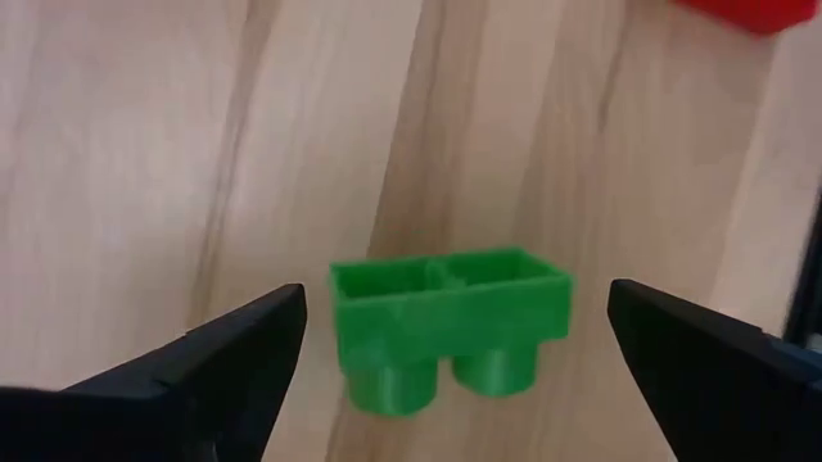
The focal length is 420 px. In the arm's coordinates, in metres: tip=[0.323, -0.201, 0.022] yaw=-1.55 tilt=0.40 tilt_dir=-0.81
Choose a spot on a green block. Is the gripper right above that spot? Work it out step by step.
Green block: pixel (469, 307)
Spot straight below the gripper: (452, 307)
Error right in the picture ≈ 0.002 m
Error up in the picture ≈ 0.001 m
Picture right, in the arm's axes = (cos(yaw), sin(yaw)) = (cos(-1.55), sin(-1.55)) = (0.021, -1.000)
Picture up, in the arm's axes = (-sin(yaw), cos(yaw)) = (1.000, 0.021)
Move = error right × picture right + error up × picture up = 0.002 × (0.021, -1.000) + 0.001 × (1.000, 0.021) = (0.001, -0.002) m
Goal = tip + move = (0.323, -0.201) + (0.001, -0.002) = (0.324, -0.203) m
Length of the move = √(0.001² + (-0.002)²) = 0.002 m
Lined up (within 0.02 m)? 0.002 < 0.02, so yes
